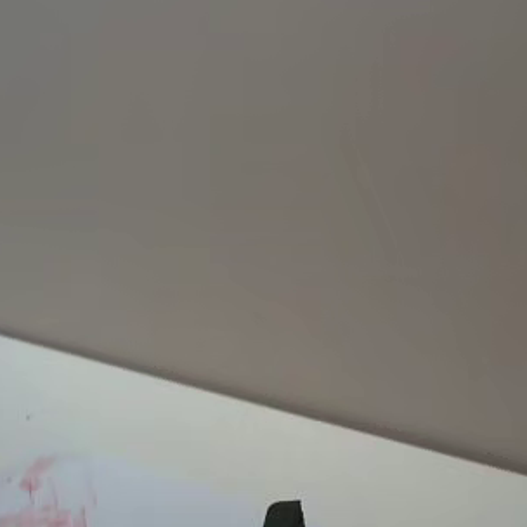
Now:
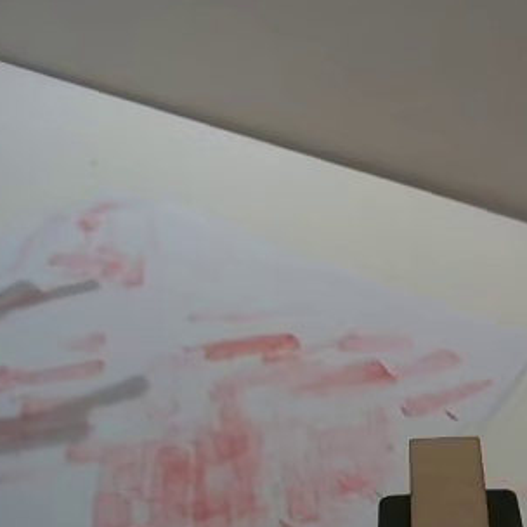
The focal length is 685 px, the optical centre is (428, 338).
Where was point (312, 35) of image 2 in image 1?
[230, 304]
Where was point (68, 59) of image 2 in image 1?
out of view
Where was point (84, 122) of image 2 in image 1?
[15, 375]
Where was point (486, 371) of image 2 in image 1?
out of view
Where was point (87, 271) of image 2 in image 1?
out of view
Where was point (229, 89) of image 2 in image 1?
[154, 342]
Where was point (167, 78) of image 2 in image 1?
[95, 333]
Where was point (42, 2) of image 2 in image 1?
out of view
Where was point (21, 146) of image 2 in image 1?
out of view
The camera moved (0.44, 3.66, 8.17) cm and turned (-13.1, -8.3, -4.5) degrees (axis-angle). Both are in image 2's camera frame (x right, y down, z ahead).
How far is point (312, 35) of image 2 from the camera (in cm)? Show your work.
Same point in image 1: (230, 304)
Lens distortion: small
With the camera's turn undone = (230, 304) rotated by (13.1, 8.3, 4.5) degrees = (338, 134)
Shift in y = 134 - 35 = 99 px
Pixels from centre = 134 - 338 = -204 px
Depth = (focal length * move down - pixels from centre * move ahead) / shift = (685 * 3.66 - (-204) * 8.17) / 99 = (2507.1 - (-1666.68)) / 99 = 4173.78 / 99 = 42.2 cm
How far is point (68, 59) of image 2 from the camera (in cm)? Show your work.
Same point in image 1: out of view, so can't triangulate
Estimated depth: about 54.4 cm
